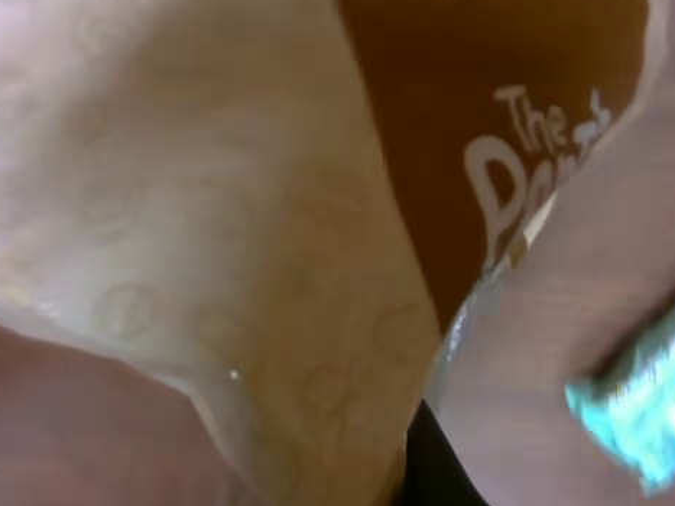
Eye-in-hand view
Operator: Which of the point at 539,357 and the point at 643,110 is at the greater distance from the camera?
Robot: The point at 539,357.
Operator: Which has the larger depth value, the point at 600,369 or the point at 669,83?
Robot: The point at 600,369.
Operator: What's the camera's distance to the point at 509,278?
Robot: About 25.7 centimetres.
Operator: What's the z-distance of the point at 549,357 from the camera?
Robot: About 26.1 centimetres.
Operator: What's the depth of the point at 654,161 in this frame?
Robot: About 22.4 centimetres.
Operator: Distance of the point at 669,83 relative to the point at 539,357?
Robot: About 16.0 centimetres.
